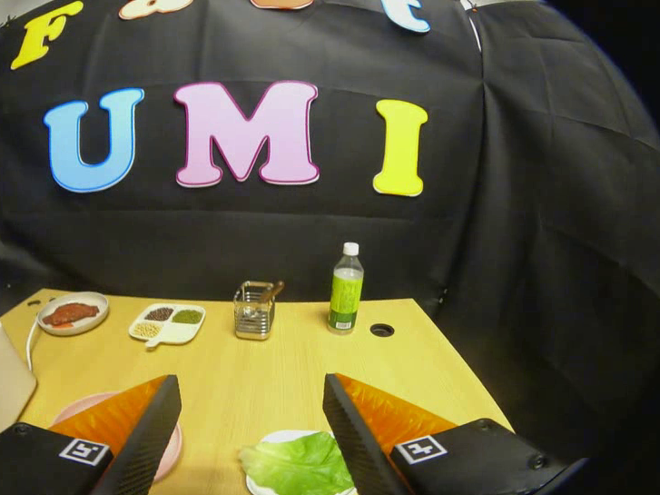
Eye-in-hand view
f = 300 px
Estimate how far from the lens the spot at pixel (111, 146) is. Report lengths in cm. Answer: The camera is 59.3 centimetres from the spot at pixel (111, 146).
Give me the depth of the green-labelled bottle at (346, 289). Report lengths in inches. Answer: That's 23.2 inches.
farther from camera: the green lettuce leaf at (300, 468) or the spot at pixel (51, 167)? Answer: I think the spot at pixel (51, 167).
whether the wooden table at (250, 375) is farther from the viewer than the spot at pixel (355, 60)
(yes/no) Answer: No
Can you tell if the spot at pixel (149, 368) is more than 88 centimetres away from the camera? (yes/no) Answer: No
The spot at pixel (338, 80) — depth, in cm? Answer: I'd estimate 69.5 centimetres.
